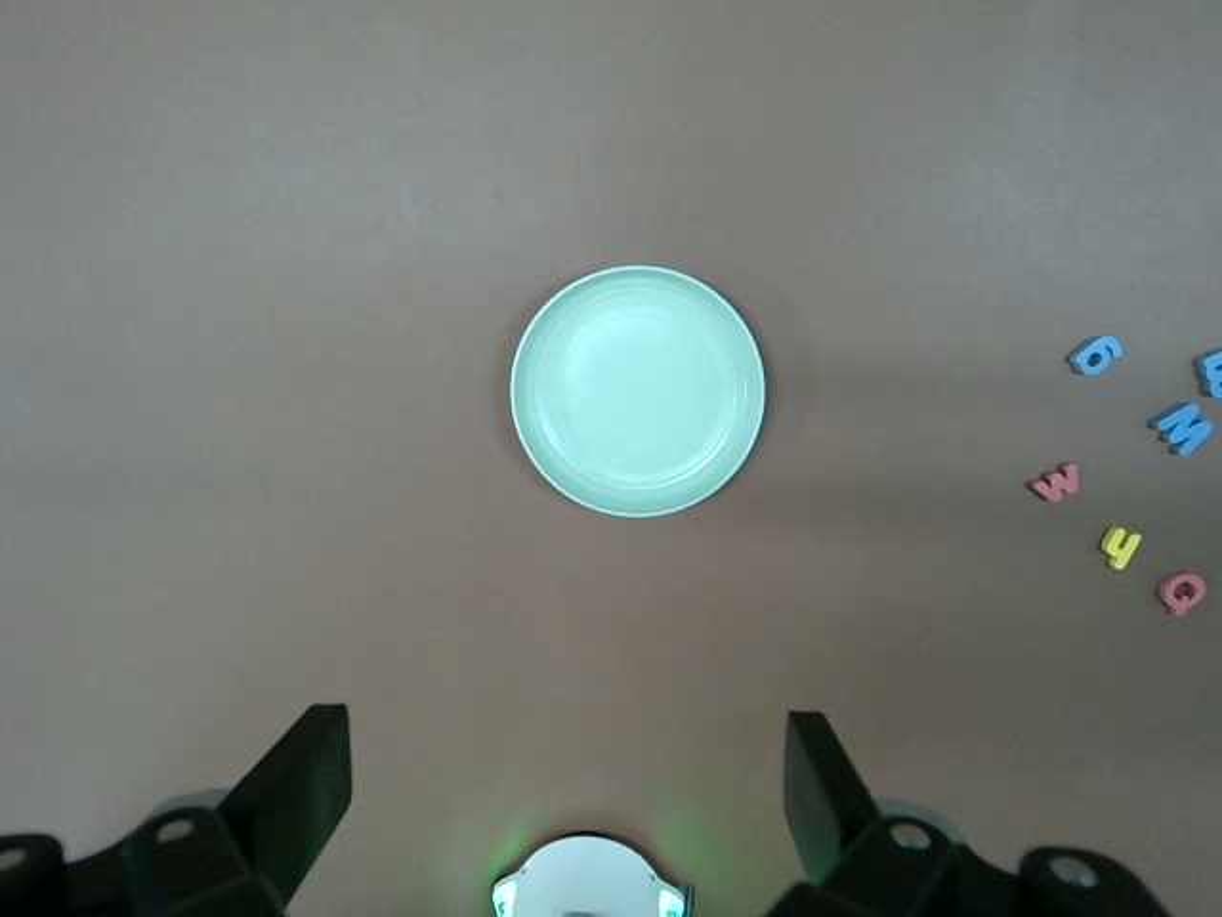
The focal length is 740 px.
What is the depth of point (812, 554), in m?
0.636
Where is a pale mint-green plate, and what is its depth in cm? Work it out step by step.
Position in the image: (638, 367)
Edge pixels: (548, 302), (727, 481)
Span in pixels = √((727 - 548)² + (481 - 302)²) = 253 px
Real span ≈ 19.9 cm
Depth = focal length × real span / span in pixels = 740 × 19.9 / 253 = 58.2 cm
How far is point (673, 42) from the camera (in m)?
0.539
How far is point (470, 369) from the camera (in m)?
0.607
